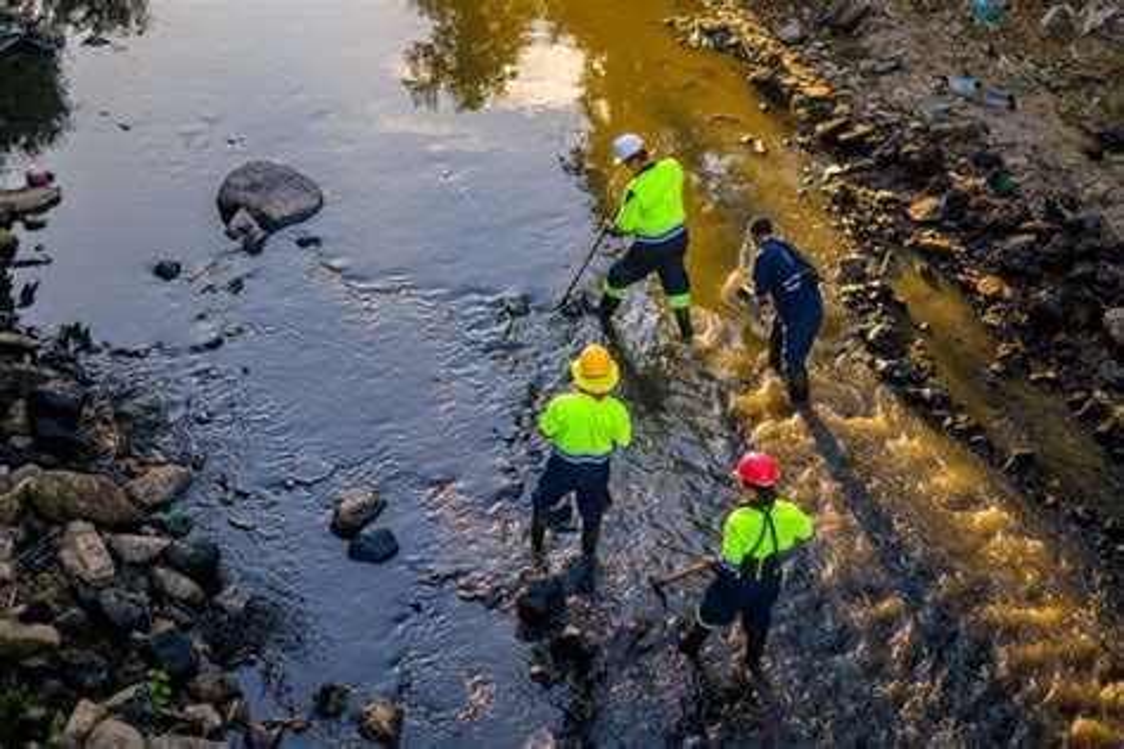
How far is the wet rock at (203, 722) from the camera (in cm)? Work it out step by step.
Endpoints: (190, 703), (217, 732)
Physical span ≈ 26.3 cm
Apparent span = √((217 − 190)² + (732 − 703)²) = 40 px
Focal length ≈ 1100 px
Depth = focal length × physical span ÷ apparent span = 1100 × 26.3 ÷ 40 = 723.2 cm
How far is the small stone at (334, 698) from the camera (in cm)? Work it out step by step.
Endpoints: (313, 698), (350, 698)
Physical span ≈ 26.9 cm
Apparent span = 350 − 313 = 37 px
Depth = focal length × physical span ÷ apparent span = 1100 × 26.9 ÷ 37 = 799.7 cm
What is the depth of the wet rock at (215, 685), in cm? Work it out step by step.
Endpoints: (188, 686), (239, 686)
Physical span ≈ 35.3 cm
Apparent span = 239 − 188 = 51 px
Depth = focal length × physical span ÷ apparent span = 1100 × 35.3 ÷ 51 = 761.4 cm
